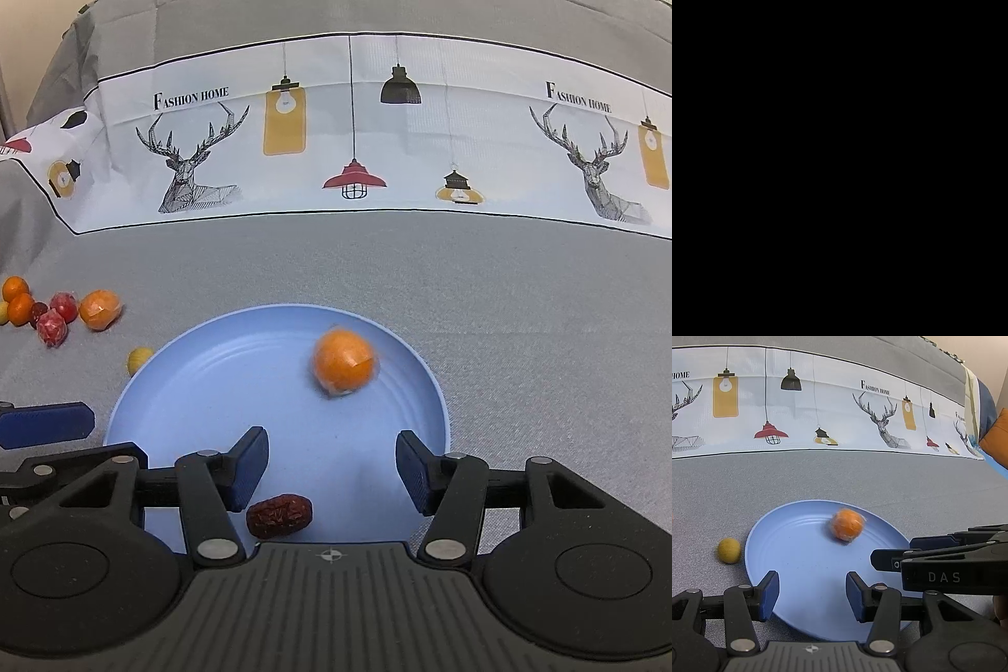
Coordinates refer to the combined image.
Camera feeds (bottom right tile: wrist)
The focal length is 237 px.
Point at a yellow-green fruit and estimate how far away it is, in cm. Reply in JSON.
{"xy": [728, 550], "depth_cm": 23.2}
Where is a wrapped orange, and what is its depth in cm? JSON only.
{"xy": [847, 524], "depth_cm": 28.5}
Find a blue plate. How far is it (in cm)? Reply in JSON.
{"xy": [788, 535], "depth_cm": 28.5}
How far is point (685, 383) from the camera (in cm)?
42.6
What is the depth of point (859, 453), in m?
0.560
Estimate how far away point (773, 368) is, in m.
0.506
